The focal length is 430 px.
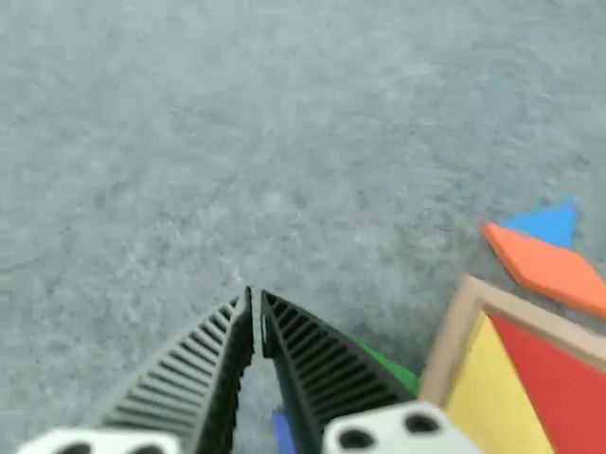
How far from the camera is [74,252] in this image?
8.57 inches

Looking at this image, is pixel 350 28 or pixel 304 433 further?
pixel 350 28

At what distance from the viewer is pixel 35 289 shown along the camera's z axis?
209mm

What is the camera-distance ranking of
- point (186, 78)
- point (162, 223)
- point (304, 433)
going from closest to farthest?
1. point (304, 433)
2. point (162, 223)
3. point (186, 78)

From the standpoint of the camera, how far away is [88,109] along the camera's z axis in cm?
26.4

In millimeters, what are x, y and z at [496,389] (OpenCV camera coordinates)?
(81, 67, 179)

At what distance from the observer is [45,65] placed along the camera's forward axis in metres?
0.283

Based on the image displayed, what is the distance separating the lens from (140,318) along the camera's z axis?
0.202m

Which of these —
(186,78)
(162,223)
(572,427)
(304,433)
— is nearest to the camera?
(304,433)

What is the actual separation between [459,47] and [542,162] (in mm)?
100

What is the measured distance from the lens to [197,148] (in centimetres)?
24.7

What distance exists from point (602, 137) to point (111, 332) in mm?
286

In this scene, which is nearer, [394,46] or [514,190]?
[514,190]

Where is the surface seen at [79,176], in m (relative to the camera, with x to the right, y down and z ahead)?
(-0.124, -0.029, 0.239)

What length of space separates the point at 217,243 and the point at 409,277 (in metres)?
0.098

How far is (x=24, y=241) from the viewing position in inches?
8.70

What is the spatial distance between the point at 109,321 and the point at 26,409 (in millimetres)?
48

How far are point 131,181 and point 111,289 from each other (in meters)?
0.063

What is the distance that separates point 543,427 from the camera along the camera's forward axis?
0.171 meters

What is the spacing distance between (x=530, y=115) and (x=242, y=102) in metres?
0.174

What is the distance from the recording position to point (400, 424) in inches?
2.83

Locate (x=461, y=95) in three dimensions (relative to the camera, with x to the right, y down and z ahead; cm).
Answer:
(9.9, -8.3, 26.7)

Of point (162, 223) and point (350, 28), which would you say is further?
point (350, 28)
